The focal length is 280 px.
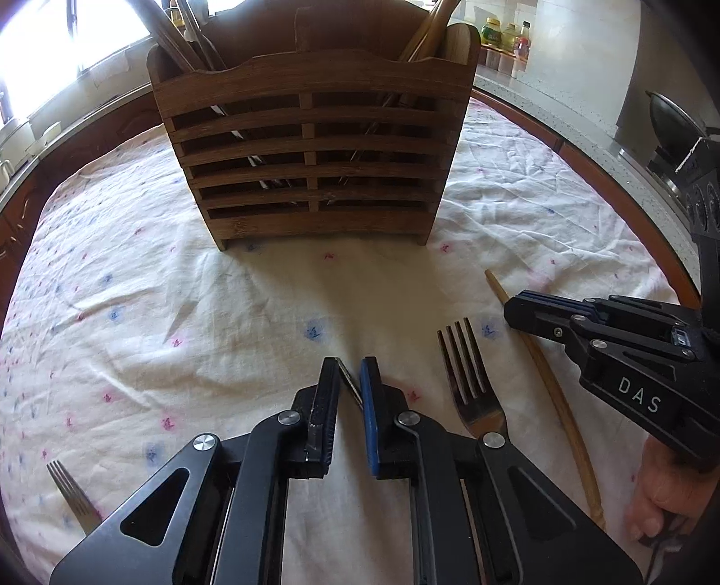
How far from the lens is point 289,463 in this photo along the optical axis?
65mm

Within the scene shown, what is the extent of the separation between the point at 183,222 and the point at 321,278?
0.126 m

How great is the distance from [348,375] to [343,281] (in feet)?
0.181

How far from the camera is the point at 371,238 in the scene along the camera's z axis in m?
0.176

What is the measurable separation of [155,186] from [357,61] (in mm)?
244

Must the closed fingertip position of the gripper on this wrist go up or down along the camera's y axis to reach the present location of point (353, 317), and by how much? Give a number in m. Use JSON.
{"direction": "up", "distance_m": 0.023}

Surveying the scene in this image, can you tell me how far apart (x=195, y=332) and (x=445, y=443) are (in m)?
0.132

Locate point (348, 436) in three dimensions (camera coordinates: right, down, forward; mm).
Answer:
(1, 61, 110)

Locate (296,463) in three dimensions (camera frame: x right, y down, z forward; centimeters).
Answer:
(-1.4, 4.6, 6.6)

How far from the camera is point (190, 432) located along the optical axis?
0.105m

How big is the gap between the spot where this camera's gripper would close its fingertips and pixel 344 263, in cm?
6.3

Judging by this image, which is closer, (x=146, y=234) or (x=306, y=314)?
(x=306, y=314)

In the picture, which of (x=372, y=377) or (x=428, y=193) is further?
(x=428, y=193)

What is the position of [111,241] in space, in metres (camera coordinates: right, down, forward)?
(-0.208, -0.047, 0.178)

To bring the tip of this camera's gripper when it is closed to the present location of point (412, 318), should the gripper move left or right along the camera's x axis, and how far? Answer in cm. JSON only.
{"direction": "right", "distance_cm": 3.5}

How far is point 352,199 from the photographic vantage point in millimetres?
146

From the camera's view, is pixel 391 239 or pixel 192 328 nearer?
pixel 192 328

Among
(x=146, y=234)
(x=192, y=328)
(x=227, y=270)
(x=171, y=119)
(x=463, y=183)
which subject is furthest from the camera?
(x=463, y=183)

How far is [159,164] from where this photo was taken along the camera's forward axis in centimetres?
24.8

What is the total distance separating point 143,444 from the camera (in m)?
0.097

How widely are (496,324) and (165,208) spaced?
0.267 m

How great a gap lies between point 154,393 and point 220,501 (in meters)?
0.090

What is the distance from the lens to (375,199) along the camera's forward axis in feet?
0.495

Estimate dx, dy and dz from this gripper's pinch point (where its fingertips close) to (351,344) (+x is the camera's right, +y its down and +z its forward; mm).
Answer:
(3, -11, 5)

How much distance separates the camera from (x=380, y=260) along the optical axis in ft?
0.542

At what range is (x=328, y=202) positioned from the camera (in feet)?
0.502

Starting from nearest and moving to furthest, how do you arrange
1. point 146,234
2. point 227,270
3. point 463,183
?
point 227,270 → point 146,234 → point 463,183
